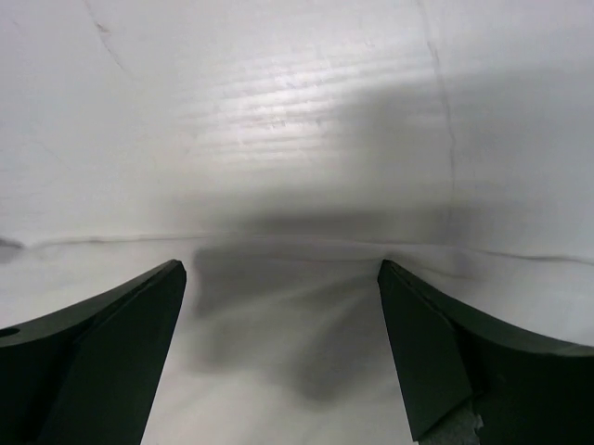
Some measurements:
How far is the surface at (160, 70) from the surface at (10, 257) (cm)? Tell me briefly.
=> Looks like 12.3 centimetres.
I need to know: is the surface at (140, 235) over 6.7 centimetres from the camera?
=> yes
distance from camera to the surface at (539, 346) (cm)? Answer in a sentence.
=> The depth is 6.5 centimetres.
